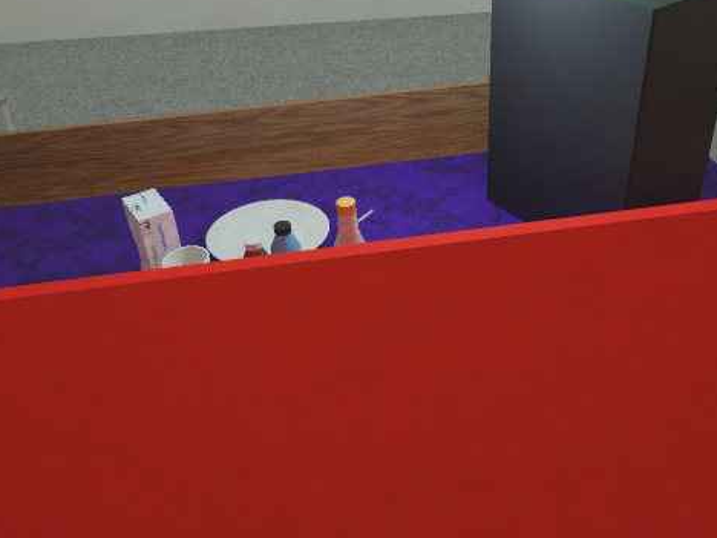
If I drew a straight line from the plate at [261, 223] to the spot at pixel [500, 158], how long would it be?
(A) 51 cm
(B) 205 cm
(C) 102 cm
A
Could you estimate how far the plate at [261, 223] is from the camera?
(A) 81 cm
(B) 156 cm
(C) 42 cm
B
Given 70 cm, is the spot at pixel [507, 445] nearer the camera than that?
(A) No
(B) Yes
A
